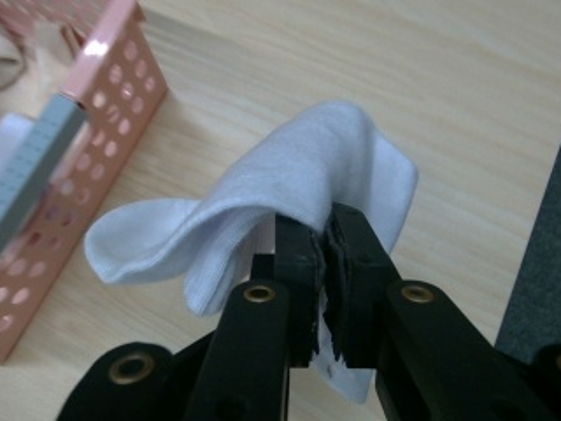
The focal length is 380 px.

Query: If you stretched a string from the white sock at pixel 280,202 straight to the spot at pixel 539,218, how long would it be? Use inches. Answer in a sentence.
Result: The segment joining the white sock at pixel 280,202 and the spot at pixel 539,218 has a length of 38 in.
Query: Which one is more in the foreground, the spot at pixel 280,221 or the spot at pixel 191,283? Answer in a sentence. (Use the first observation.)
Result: Of the spot at pixel 280,221 and the spot at pixel 191,283, the shallower in depth is the spot at pixel 280,221.
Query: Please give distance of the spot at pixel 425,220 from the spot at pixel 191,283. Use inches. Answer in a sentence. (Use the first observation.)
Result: Measured point to point, the spot at pixel 425,220 and the spot at pixel 191,283 are 6 in apart.
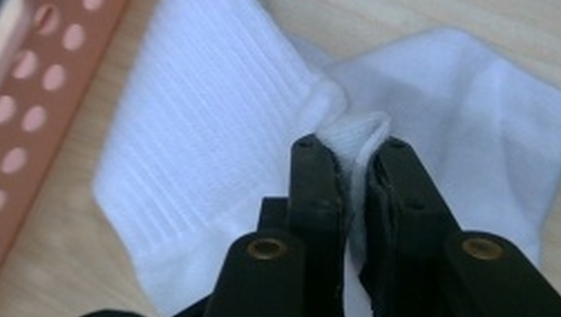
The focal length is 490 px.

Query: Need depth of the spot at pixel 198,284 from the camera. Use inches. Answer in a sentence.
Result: From the lens, the spot at pixel 198,284 is about 5 in away.
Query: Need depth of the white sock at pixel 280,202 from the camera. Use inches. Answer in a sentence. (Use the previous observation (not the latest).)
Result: Relative to the camera, the white sock at pixel 280,202 sits at a depth of 4 in.
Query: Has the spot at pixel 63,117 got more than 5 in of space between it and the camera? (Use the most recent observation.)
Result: yes
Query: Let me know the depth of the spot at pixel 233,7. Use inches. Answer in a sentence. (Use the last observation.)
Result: From where the picture was taken, the spot at pixel 233,7 is about 5 in away.
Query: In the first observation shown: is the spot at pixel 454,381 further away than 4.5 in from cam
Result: no
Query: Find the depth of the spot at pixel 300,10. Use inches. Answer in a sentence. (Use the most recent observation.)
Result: The distance from the camera to the spot at pixel 300,10 comes out to 7 in.
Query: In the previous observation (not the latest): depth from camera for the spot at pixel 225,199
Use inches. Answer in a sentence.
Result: The spot at pixel 225,199 is at a depth of 4 in.
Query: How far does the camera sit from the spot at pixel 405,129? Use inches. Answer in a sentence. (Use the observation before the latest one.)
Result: The range from the camera to the spot at pixel 405,129 is 9 in.
